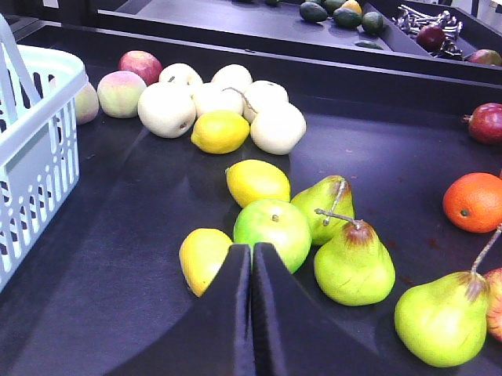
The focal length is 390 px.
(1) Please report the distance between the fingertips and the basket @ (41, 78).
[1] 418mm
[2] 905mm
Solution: [1] 418mm
